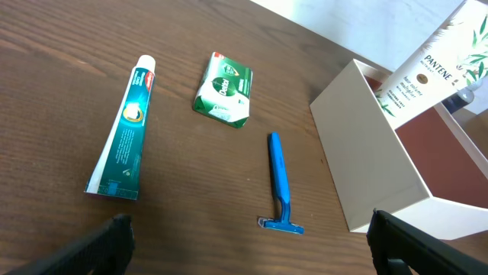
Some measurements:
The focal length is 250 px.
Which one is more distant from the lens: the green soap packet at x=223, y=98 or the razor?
the green soap packet
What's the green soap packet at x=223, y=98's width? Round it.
2 inches
